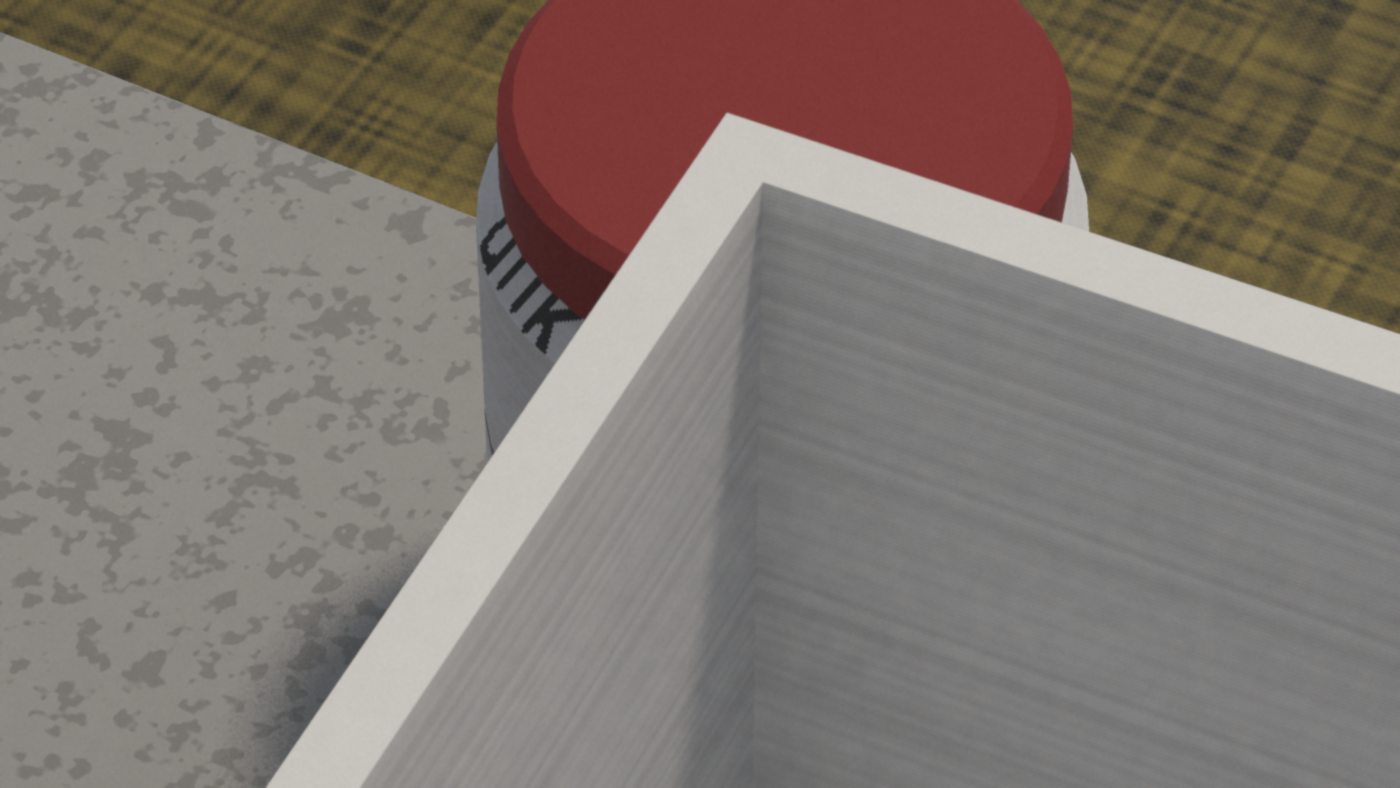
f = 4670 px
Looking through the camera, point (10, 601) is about 66.1 centimeters away.
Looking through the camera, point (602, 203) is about 55.5 centimeters away.
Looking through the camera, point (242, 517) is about 67.2 centimeters away.
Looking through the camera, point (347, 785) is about 42.3 centimeters away.
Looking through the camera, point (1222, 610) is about 49.0 centimeters away.
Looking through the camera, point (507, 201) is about 56.7 centimeters away.
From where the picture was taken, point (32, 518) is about 67.2 centimeters away.
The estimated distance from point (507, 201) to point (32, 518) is 13.4 centimeters.
